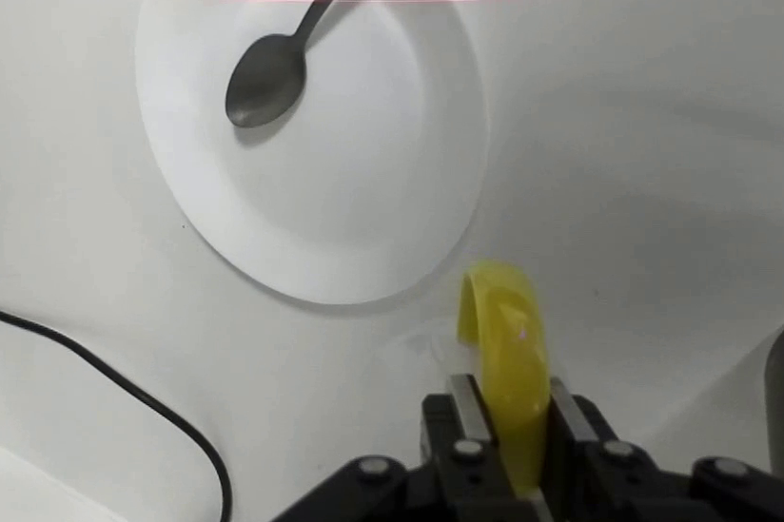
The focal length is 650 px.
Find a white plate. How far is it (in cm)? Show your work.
Location: (329, 196)
Endpoints: (309, 300), (312, 38)
Size in pixels = √((312 - 309)² + (300 - 38)²) = 262 px
Physical size ≈ 13.2 cm
Distance from the camera = focal length × physical size / size in pixels = 650 × 13.2 / 262 = 32.7 cm
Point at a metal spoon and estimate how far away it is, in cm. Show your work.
Location: (269, 72)
Endpoints: (246, 51), (305, 70)
Size in pixels = √((305 - 246)² + (70 - 51)²) = 62 px
Physical size ≈ 3.0 cm
Distance from the camera = focal length × physical size / size in pixels = 650 × 3.0 / 62 = 31.5 cm
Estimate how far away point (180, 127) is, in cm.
34.4
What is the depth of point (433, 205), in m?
0.310
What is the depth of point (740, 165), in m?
0.257
